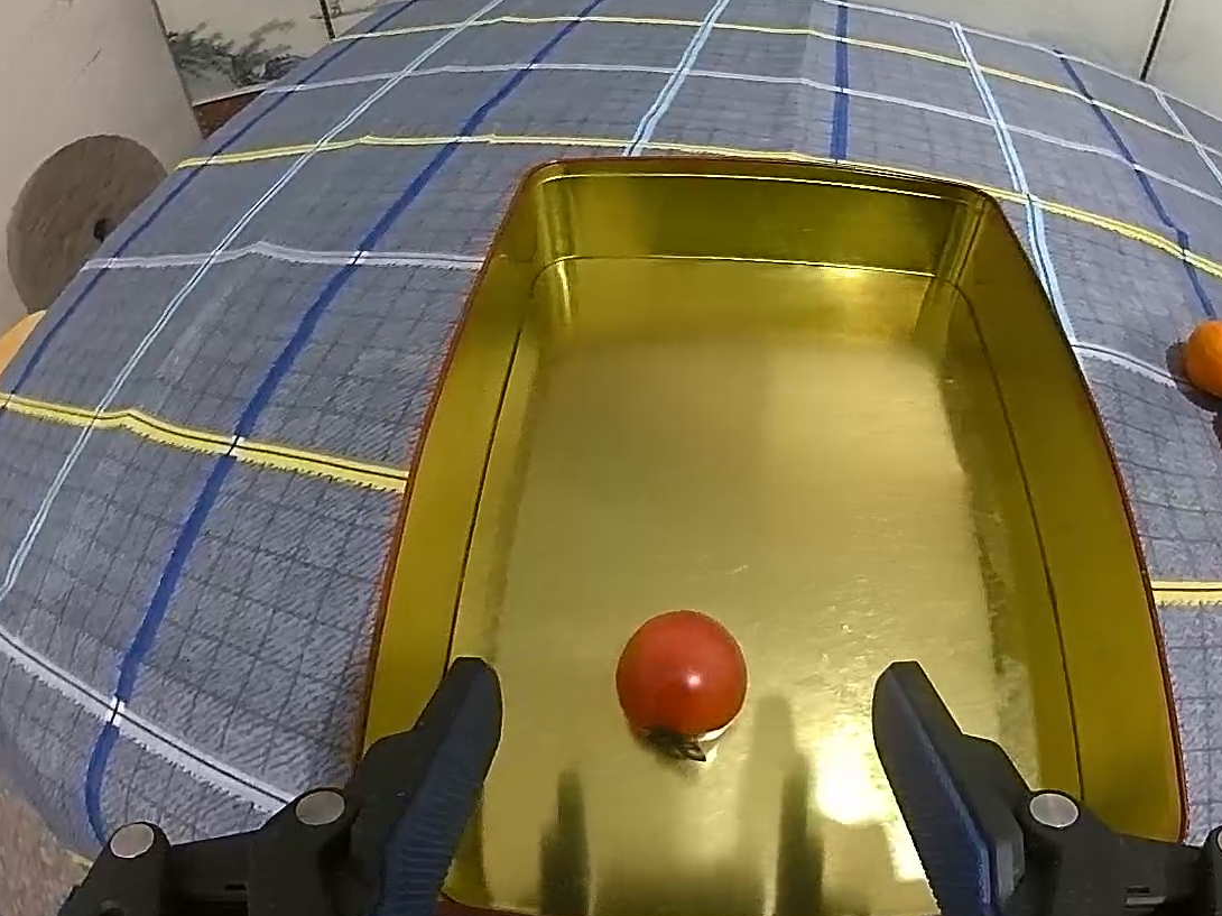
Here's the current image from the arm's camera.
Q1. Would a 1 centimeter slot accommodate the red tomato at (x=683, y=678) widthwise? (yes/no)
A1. no

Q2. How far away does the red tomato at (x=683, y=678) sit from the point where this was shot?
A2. approximately 14.9 centimeters

